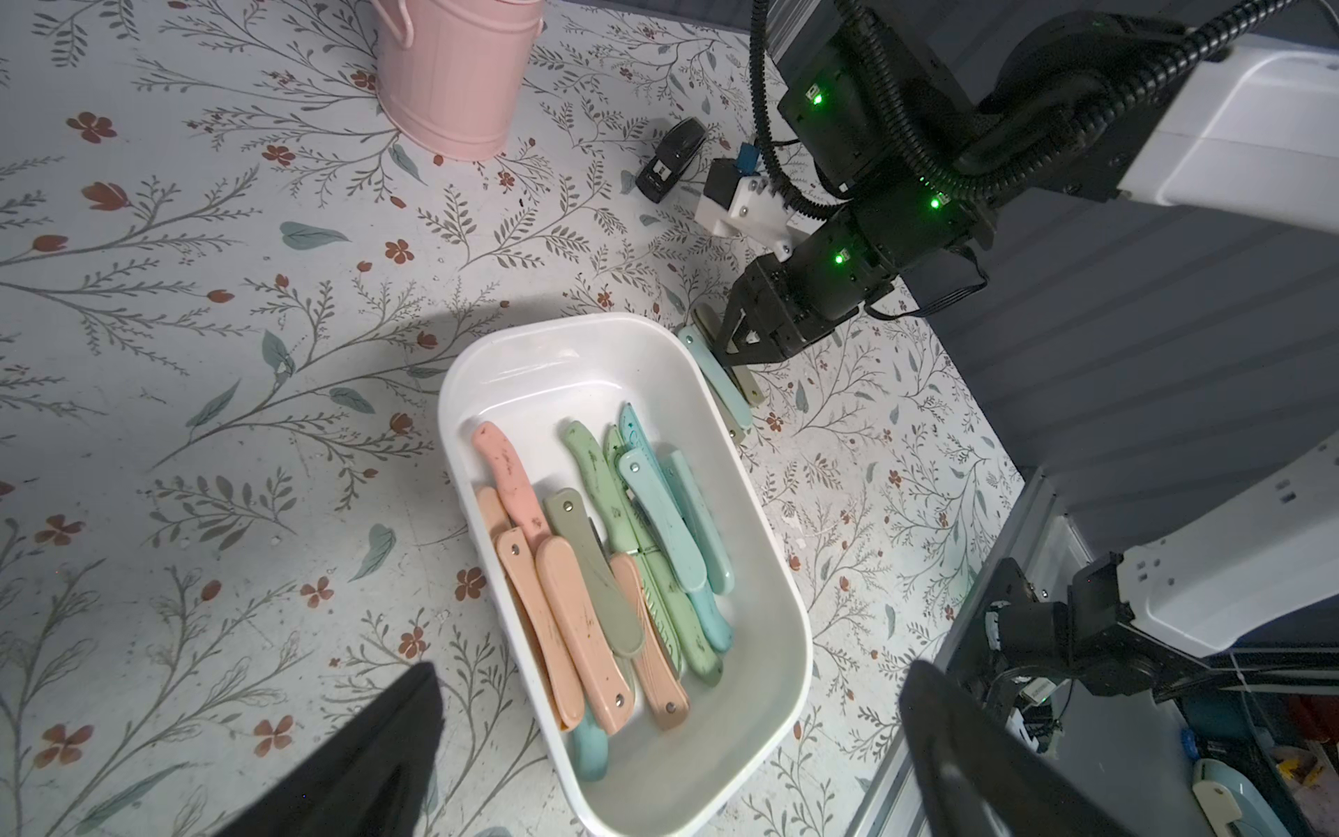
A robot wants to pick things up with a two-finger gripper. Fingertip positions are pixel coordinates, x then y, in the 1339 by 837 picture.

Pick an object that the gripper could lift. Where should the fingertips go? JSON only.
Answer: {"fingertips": [[651, 144], [690, 184]]}

